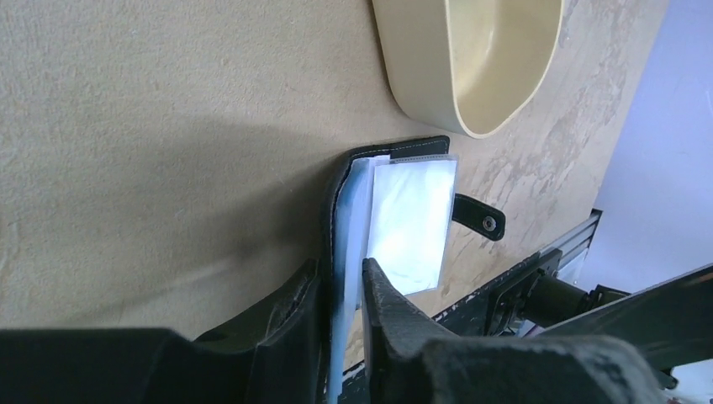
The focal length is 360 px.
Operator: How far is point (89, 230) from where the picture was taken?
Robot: 113 mm
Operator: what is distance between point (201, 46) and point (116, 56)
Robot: 25 mm
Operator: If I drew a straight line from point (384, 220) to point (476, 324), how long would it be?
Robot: 259 mm
